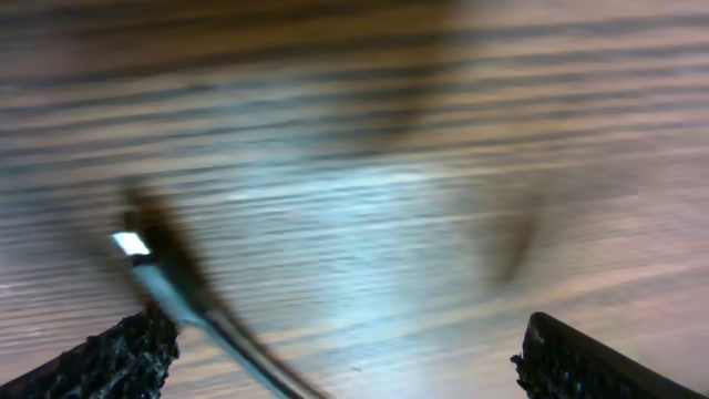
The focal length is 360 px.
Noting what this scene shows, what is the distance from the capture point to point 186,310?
96 mm

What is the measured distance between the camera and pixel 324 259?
0.295 ft

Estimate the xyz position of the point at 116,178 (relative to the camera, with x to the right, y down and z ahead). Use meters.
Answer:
(-0.045, -0.004, 0.069)

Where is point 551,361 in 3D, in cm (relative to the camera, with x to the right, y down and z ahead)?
(4.7, 3.9, 8.4)

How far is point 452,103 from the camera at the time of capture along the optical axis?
67 mm

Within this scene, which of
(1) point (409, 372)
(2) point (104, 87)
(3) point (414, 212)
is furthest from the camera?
(1) point (409, 372)

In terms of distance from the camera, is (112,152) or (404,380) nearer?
(112,152)

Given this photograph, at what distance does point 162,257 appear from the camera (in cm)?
8.3

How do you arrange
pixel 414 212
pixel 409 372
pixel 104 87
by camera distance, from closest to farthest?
pixel 104 87
pixel 414 212
pixel 409 372

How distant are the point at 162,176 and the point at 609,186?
0.329ft

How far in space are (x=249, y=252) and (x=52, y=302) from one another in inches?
2.04

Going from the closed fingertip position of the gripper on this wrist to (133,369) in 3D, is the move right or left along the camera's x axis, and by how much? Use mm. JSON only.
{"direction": "left", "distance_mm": 48}

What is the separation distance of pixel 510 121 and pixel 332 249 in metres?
0.049

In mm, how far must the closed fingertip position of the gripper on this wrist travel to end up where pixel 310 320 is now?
16

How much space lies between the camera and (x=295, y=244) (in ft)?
0.280

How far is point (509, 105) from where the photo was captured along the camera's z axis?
6.9 cm

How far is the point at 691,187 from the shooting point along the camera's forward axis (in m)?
0.090

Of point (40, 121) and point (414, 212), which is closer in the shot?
point (40, 121)

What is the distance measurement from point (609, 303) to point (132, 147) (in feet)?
0.479

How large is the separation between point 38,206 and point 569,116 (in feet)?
0.353

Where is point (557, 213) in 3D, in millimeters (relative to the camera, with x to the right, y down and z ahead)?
(52, 4, 90)

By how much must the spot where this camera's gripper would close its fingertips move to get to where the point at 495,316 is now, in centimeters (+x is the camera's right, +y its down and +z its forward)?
(4.7, 0.4, 2.2)

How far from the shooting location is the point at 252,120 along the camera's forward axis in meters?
0.065

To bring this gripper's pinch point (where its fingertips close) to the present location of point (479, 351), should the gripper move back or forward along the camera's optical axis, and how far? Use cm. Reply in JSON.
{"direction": "forward", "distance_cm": 3.7}

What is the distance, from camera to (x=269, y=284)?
3.69 inches

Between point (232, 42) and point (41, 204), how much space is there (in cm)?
5.2

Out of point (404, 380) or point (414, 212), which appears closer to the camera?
point (414, 212)
